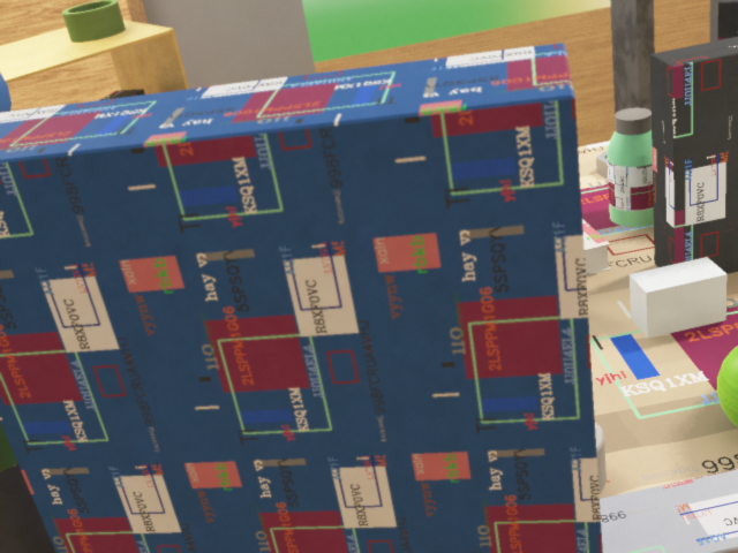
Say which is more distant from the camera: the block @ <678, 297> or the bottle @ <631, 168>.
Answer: bottle
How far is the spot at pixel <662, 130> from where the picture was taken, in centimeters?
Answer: 66.4
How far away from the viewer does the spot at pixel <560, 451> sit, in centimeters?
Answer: 29.0
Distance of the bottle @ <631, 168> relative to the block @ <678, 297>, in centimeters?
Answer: 17.4
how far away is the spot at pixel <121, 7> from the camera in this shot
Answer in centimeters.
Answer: 273.5
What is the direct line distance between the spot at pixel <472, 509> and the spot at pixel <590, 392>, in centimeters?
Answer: 6.1
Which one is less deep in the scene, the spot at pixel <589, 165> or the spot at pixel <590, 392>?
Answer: spot at pixel <590, 392>
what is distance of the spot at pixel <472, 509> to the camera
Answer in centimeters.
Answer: 30.7
